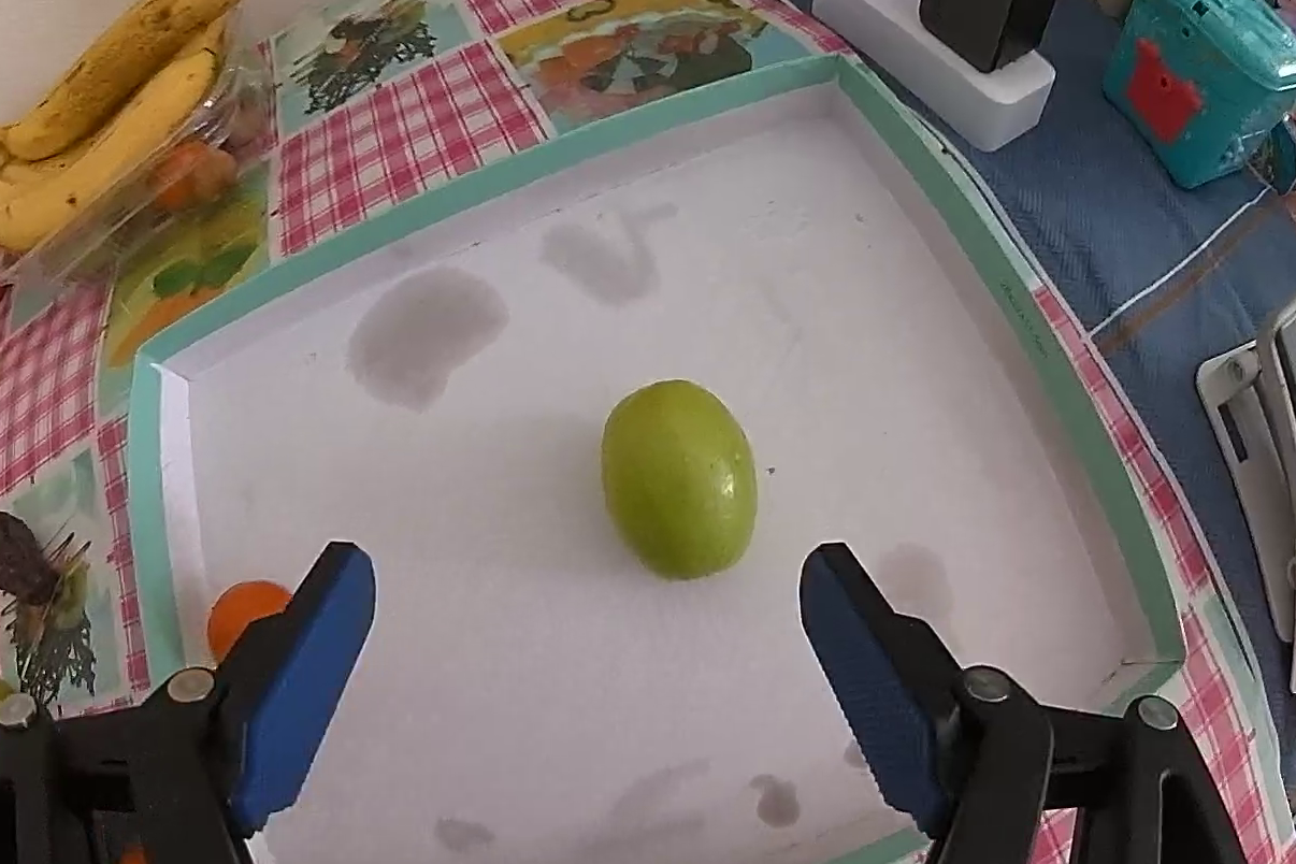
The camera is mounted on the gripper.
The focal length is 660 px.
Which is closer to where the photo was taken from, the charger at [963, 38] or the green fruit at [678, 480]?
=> green fruit
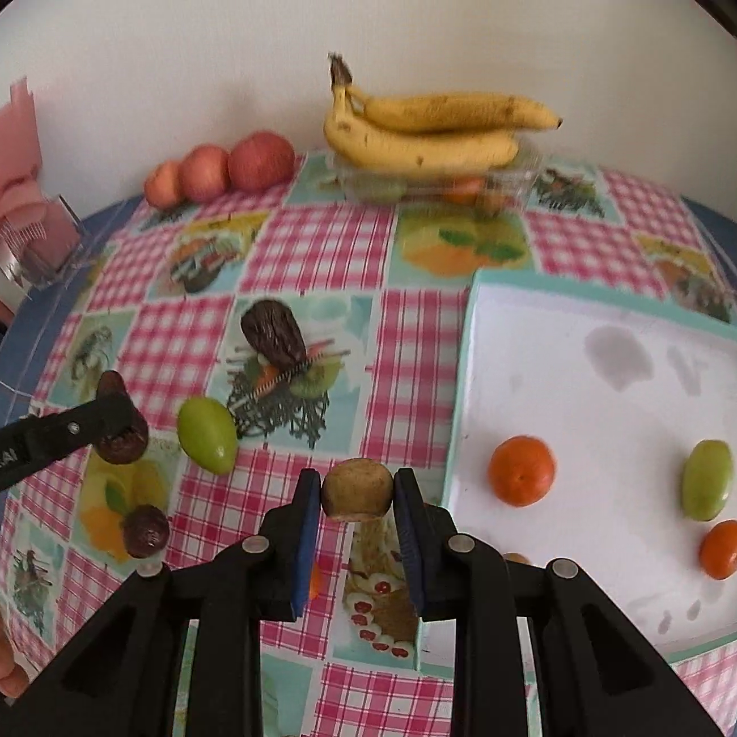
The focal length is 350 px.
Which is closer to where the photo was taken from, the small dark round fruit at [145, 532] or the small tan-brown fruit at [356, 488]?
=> small tan-brown fruit
